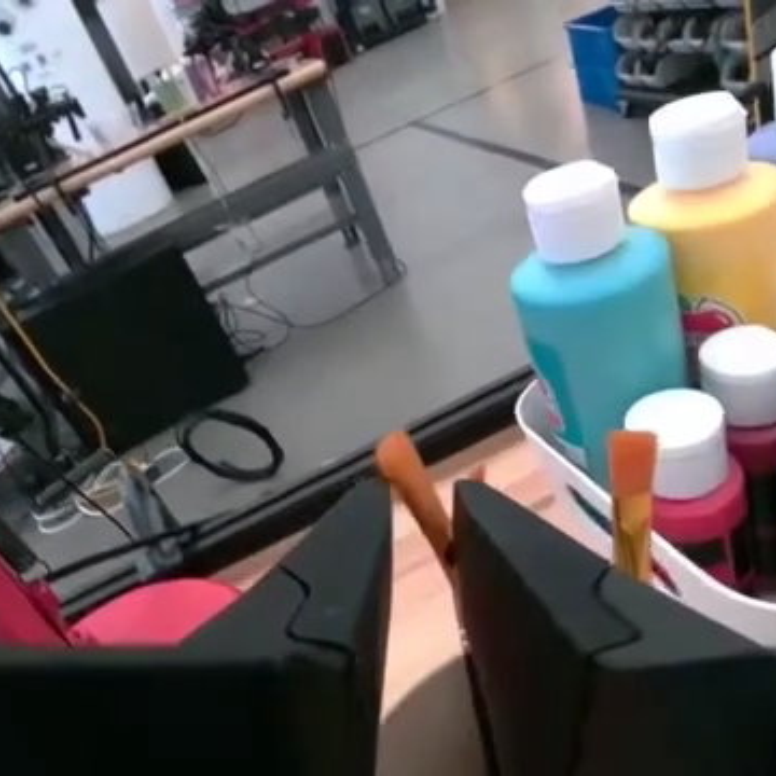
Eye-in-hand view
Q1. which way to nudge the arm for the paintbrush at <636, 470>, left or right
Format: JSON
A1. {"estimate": "right"}

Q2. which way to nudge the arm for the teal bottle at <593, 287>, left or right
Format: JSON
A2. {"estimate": "right"}

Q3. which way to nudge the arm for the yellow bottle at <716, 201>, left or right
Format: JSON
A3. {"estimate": "right"}

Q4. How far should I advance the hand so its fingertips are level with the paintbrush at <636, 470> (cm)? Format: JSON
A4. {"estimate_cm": 1.1}

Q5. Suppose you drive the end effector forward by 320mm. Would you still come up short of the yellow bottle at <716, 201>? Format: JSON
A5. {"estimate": false}

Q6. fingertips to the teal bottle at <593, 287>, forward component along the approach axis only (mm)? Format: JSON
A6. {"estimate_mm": 110}

